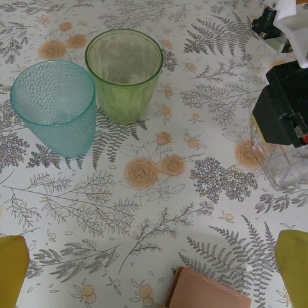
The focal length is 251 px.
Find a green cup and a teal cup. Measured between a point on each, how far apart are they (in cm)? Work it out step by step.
Green cup: at (123, 73), depth ≈ 32.2 cm
Teal cup: at (58, 106), depth ≈ 29.7 cm
Offset in the image plane ≈ 8.9 cm
Depth offset = 32.2 - 29.7 = 2.5 cm
Distance = √(offset in the image plane² + depth offset²) = √(8.9² + 2.5²) = 9.2 cm
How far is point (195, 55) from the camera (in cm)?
39.8
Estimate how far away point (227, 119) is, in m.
0.353
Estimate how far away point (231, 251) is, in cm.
27.8
